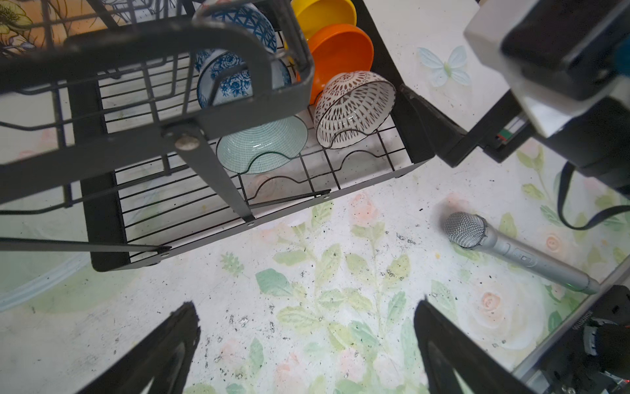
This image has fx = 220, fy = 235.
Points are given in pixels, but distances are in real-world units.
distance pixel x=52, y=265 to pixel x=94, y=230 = 11.4 cm
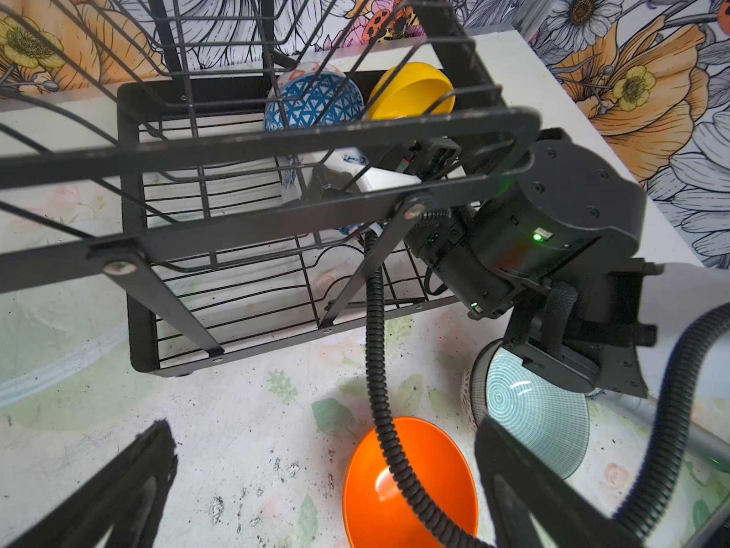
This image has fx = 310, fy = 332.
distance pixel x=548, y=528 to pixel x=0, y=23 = 55.6 cm
